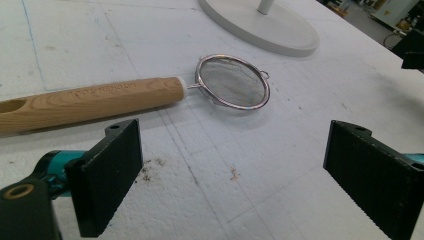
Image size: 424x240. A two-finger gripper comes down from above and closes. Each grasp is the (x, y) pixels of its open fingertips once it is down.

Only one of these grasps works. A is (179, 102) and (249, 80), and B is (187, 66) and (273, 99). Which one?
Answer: B

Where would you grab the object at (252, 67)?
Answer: [[189, 63], [273, 106]]

